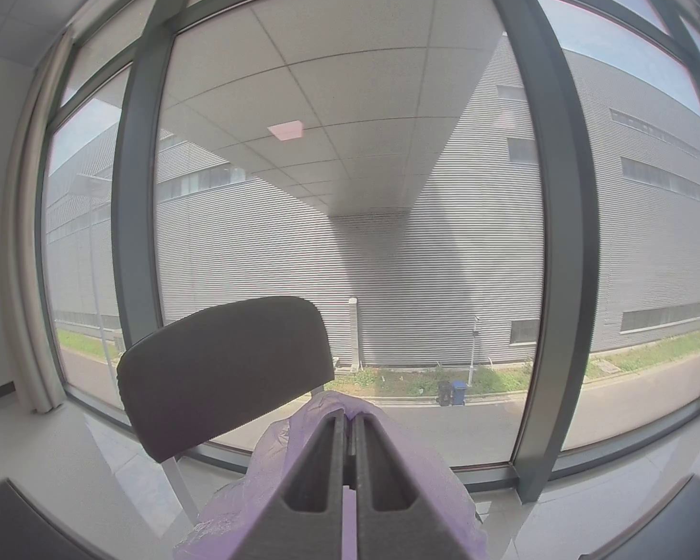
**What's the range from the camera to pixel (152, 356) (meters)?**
0.277 m.

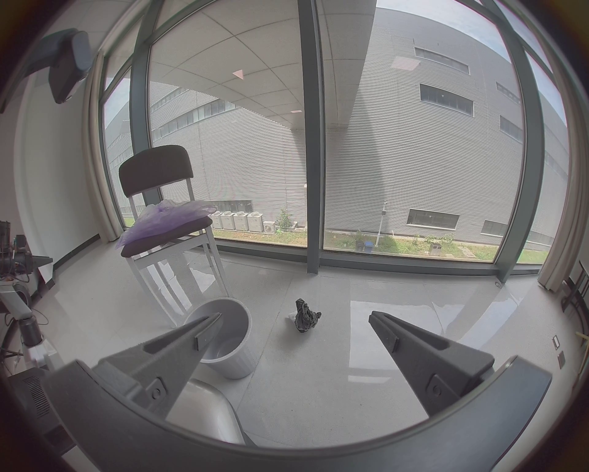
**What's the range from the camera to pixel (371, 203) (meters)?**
0.791 m.

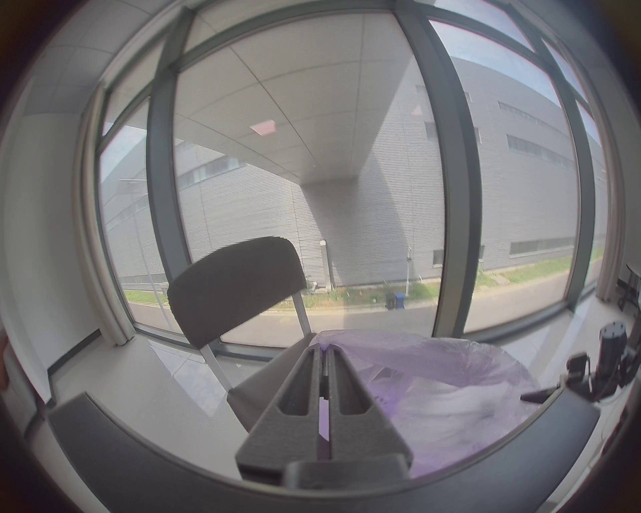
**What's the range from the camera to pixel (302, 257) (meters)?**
0.831 m.

